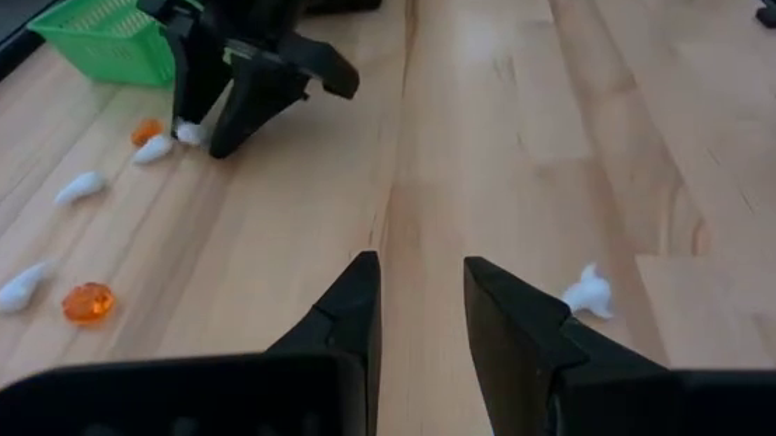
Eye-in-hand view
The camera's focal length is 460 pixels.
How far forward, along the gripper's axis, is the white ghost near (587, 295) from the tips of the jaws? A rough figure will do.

roughly 10 cm

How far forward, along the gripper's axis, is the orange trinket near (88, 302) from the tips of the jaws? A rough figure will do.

roughly 12 cm

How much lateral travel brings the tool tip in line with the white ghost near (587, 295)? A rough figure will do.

right 8 cm

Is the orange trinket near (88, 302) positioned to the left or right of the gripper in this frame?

left

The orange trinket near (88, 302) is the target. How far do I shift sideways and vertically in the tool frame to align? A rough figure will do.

left 18 cm, down 8 cm

